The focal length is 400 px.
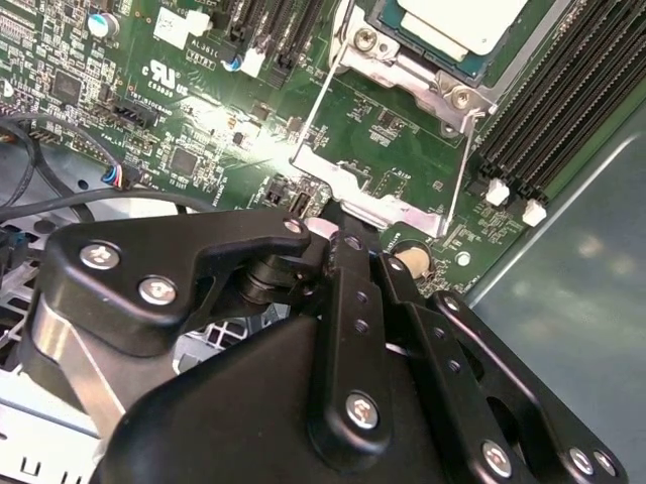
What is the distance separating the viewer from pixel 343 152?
7.25 inches

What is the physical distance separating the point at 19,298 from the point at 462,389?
20.5cm

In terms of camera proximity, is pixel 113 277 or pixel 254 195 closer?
pixel 113 277

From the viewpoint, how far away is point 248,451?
0.054m

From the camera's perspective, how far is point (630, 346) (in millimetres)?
218

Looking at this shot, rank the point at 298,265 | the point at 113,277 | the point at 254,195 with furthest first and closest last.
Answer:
the point at 254,195
the point at 298,265
the point at 113,277

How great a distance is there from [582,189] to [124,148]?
0.212 meters

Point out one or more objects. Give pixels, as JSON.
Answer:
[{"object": "cpu cover", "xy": [361, 203]}]

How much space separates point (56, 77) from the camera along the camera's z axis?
175 millimetres

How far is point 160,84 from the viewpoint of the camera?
0.571 feet

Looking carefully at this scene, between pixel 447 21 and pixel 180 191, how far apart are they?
0.141 m

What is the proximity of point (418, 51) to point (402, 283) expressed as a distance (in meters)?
0.095

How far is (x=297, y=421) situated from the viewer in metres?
0.062

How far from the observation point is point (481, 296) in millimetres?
210

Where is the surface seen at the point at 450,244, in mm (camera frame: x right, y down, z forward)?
(66, 2, 204)

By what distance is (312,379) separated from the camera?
70 mm

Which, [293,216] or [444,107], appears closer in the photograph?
[293,216]

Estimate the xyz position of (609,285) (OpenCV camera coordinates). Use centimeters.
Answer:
(14.5, 2.3, 19.9)
